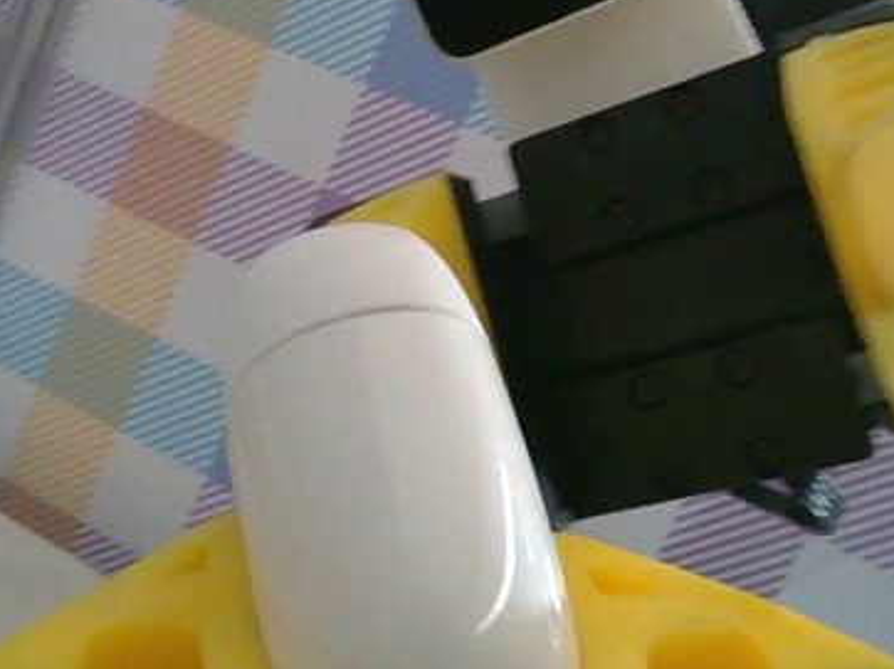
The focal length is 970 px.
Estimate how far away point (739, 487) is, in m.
0.160
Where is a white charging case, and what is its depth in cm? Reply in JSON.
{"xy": [393, 541], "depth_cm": 5.5}
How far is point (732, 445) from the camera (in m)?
0.160
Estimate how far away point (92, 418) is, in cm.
84.0
